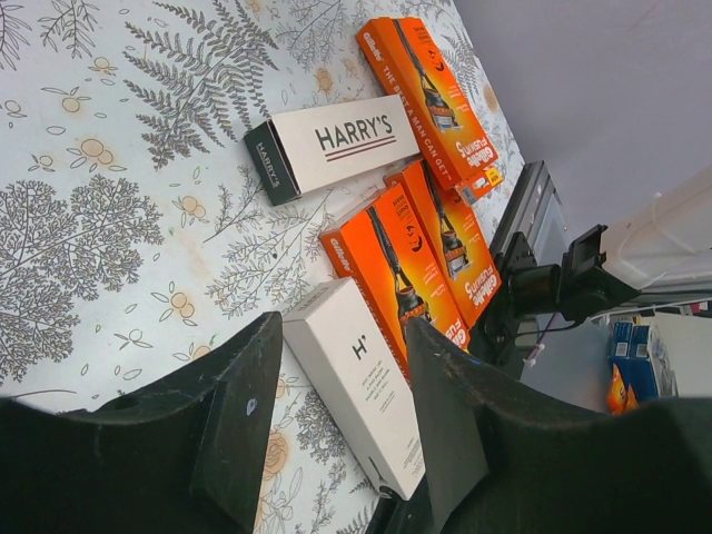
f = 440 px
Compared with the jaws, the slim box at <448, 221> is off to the right.
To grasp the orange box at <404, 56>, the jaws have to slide right.
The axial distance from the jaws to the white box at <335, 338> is 3 inches.
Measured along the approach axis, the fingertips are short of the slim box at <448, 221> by 10 inches.
